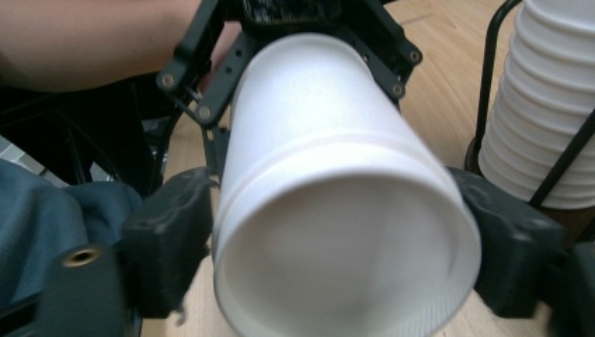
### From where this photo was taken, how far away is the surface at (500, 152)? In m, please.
0.214 m or so.

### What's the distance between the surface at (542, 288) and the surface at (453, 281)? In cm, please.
It comes to 1.7 cm.

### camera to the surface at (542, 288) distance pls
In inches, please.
I'd estimate 2.6 in.

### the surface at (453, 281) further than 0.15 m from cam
No

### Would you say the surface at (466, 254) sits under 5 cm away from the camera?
No

